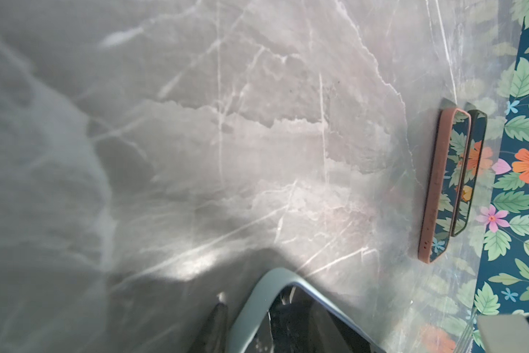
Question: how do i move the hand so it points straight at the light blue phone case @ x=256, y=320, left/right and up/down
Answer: Left 5 mm, down 4 mm.

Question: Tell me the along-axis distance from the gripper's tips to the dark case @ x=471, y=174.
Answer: 217 mm.

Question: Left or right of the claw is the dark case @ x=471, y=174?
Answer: Right.

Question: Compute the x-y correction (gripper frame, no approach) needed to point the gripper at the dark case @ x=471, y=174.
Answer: Right 263 mm, down 46 mm.

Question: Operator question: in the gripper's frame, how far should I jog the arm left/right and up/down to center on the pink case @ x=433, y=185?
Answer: Right 164 mm, down 25 mm.

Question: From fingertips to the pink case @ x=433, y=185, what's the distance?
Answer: 223 mm.

